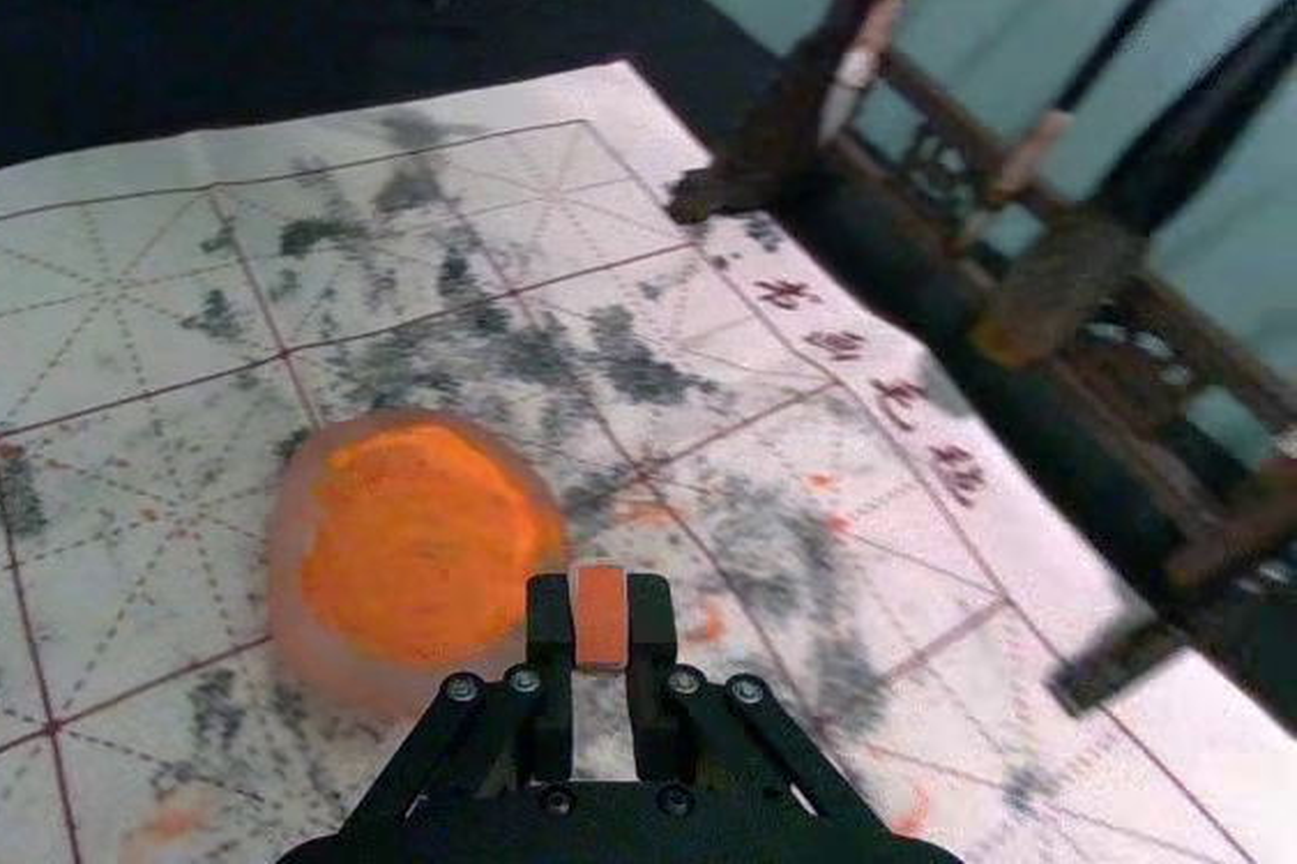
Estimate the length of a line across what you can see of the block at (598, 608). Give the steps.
True size ≈ 1.7 cm
Opposite edges: (598, 563), (598, 671)
Size in the image = 671 - 563 = 108 px
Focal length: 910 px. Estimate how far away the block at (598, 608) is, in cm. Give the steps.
Distance from the camera = focal length × true size / size in the image = 910 × 1.7 / 108 = 14.3 cm
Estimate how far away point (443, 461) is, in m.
0.300
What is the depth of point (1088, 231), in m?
0.283
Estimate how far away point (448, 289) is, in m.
0.376
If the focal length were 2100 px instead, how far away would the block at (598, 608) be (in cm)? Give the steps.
Distance from the camera = focal length × true size / size in the image = 2100 × 1.7 / 108 = 33.1 cm
